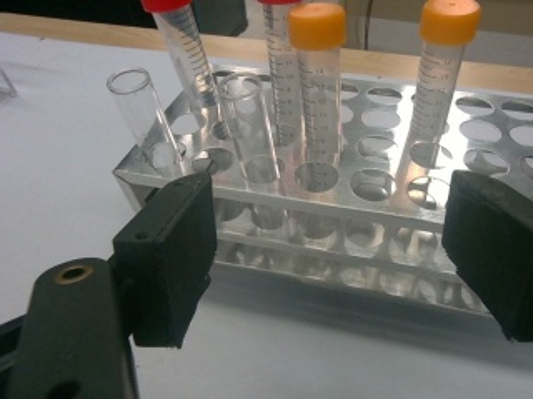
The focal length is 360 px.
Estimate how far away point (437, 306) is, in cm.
17.2
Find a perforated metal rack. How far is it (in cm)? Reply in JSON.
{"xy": [347, 236], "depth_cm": 15.9}
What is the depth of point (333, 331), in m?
0.180
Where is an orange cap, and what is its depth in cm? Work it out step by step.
Location: (315, 19)
Edge pixels: (290, 27), (345, 27)
Size in the image = 345 − 290 = 55 px
Actual size ≈ 2.0 cm
Depth = focal length × actual size ÷ size in the image = 360 × 2.0 ÷ 55 = 13.1 cm
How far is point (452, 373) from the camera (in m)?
0.166
